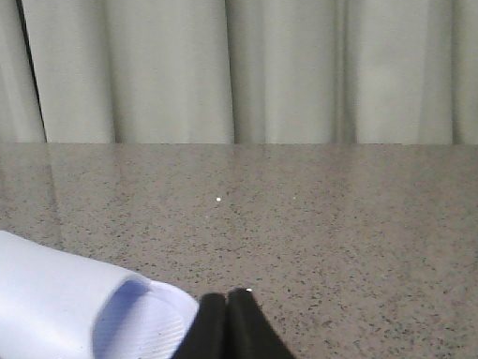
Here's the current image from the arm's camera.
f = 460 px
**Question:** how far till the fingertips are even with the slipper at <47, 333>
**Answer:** Approx. 7.0 centimeters

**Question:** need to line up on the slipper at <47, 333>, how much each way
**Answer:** Left by 7.8 centimeters, then down by 5.3 centimeters

